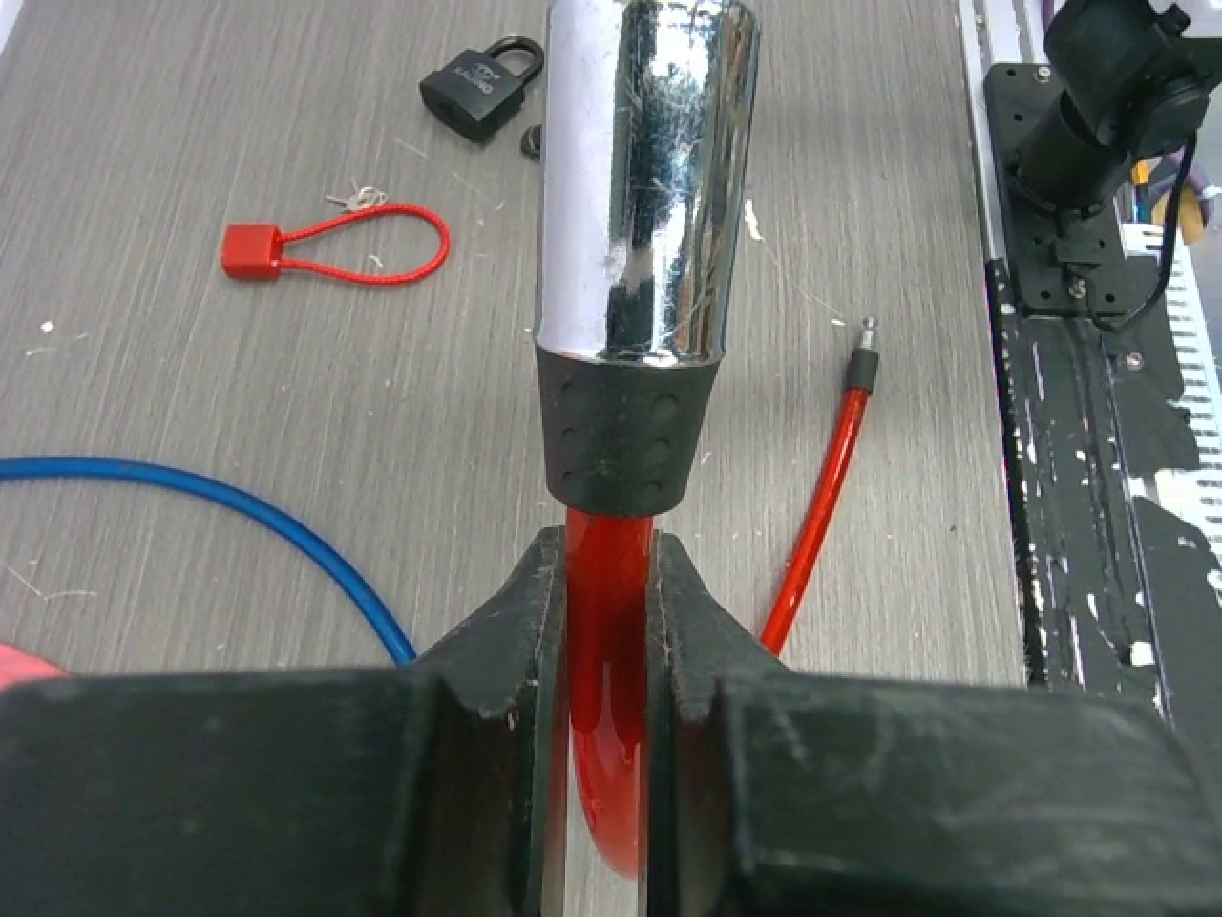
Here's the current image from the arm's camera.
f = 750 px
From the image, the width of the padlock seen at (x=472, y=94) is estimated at fifty-four millimetres.
